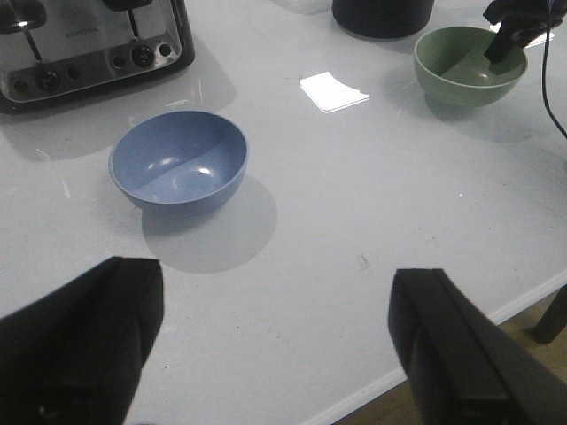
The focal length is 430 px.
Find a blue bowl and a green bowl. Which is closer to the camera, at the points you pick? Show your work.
Blue bowl: at (178, 164), depth ≈ 48.4 cm
Green bowl: at (444, 46), depth ≈ 59.6 cm
Comparison: 48.4 < 59.6
Closer to the camera: blue bowl
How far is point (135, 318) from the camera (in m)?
0.089
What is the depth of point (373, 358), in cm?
35.2
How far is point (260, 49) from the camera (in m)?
0.669
